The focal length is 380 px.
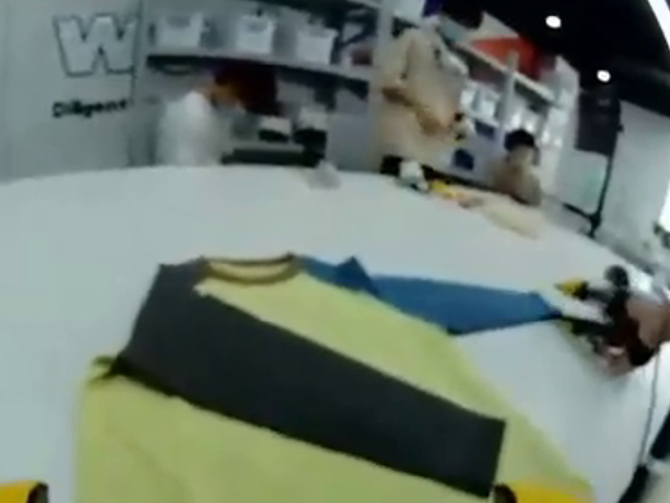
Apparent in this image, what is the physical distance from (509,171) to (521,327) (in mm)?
2131

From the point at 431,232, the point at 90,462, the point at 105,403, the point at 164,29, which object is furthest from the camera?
the point at 164,29

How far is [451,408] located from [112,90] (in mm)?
2740

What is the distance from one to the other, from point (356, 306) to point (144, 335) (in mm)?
234

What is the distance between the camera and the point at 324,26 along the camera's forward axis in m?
2.729

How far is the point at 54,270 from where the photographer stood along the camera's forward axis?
38.6cm

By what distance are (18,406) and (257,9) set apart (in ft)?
9.737

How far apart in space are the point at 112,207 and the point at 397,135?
1.268 m

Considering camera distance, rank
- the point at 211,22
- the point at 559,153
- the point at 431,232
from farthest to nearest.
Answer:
the point at 559,153, the point at 211,22, the point at 431,232

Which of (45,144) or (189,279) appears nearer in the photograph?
(189,279)

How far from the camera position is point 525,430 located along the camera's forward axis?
0.952 ft

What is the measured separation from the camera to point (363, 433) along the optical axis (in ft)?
0.838

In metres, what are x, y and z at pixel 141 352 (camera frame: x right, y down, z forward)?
(-0.156, 0.079, 0.273)

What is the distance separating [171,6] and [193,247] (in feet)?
8.102

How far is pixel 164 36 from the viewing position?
175.2 centimetres

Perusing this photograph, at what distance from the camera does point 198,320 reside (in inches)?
13.32

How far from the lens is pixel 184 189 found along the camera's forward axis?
809 mm

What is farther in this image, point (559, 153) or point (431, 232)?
point (559, 153)

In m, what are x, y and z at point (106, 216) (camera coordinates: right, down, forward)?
(-0.395, -0.077, 0.589)

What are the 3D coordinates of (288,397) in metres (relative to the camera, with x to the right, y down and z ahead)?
(-0.034, 0.111, 0.273)

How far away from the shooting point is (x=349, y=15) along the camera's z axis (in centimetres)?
261.8

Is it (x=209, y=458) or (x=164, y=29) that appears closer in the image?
(x=209, y=458)

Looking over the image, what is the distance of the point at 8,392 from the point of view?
20.1cm
